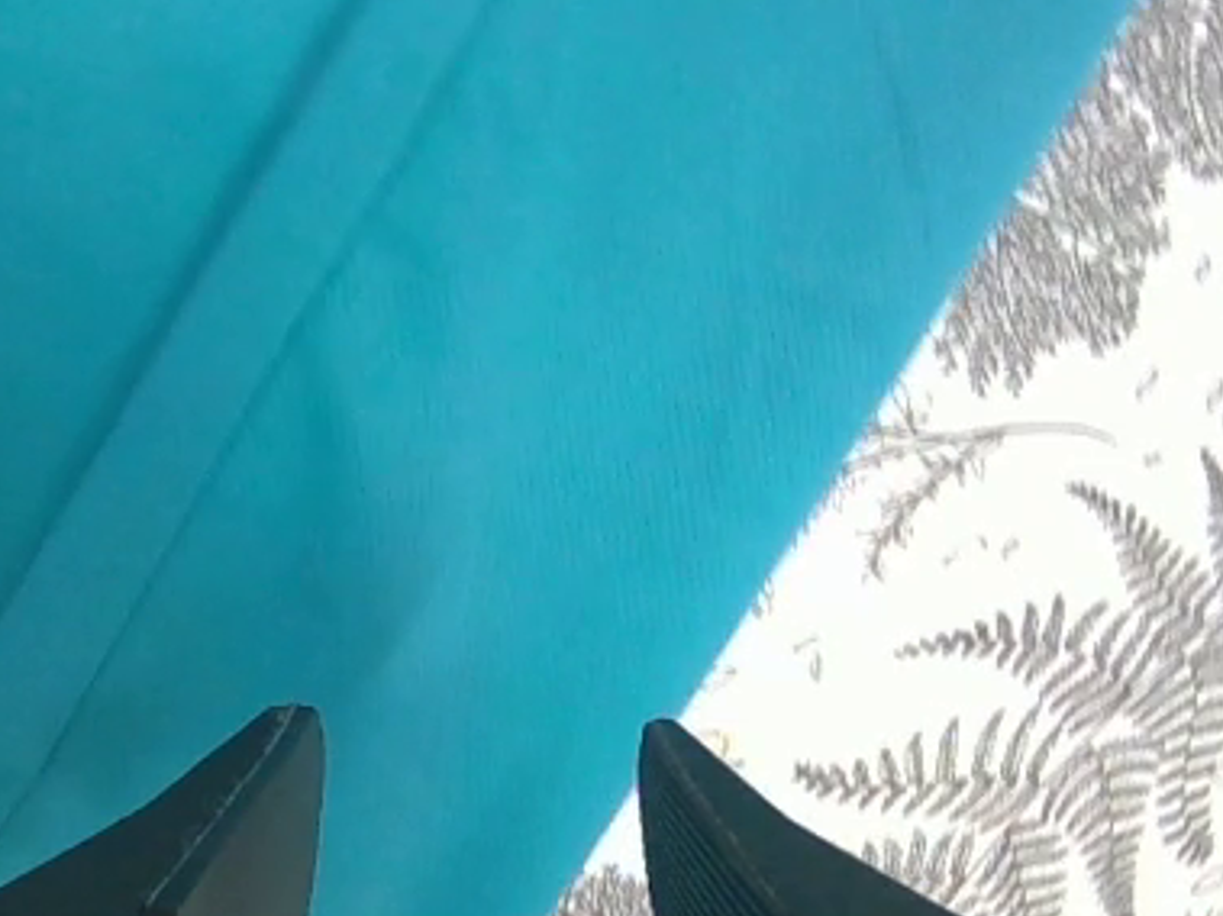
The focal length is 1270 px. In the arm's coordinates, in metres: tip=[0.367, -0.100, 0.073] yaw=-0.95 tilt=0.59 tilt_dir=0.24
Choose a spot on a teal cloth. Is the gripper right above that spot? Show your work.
Teal cloth: pixel (108, 278)
Where the gripper would land: (387, 590)
Offset right in the picture ≈ -0.038 m
Offset up in the picture ≈ 0.048 m
Picture right, in the arm's axes = (cos(yaw), sin(yaw)) = (cos(-0.95), sin(-0.95)) = (0.582, -0.813)
Picture up, in the arm's axes = (-sin(yaw), cos(yaw)) = (0.813, 0.582)
Move = offset right × picture right + offset up × picture up = -0.038 × (0.582, -0.813) + 0.048 × (0.813, 0.582) = (0.017, 0.059) m
New position = tip + move = (0.367, -0.100) + (0.017, 0.059) = (0.384, -0.041) m
Length of the move = √(0.017² + 0.059²) = 0.061 m
Lined up (within 0.02 m)? 0.061 ≥ 0.02, so no
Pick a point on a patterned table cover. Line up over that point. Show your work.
Patterned table cover: pixel (1140, 643)
Where the gripper would land: (387, 590)
Offset right in the picture ≈ 0.149 m
Offset up in the picture ≈ -0.023 m
Picture right, in the arm's axes = (cos(yaw), sin(yaw)) = (cos(-0.95), sin(-0.95)) = (0.582, -0.813)
Picture up, in the arm's axes = (-sin(yaw), cos(yaw)) = (0.813, 0.582)
Move = offset right × picture right + offset up × picture up = 0.149 × (0.582, -0.813) + (-0.023) × (0.813, 0.582) = (0.068, -0.135) m
New position = tip + move = (0.367, -0.100) + (0.068, -0.135) = (0.435, -0.235) m
Length of the move = √(0.068² + (-0.135)²) = 0.151 m
Lined up before moving (within 0.02 m)? 0.151 ≥ 0.02, so no
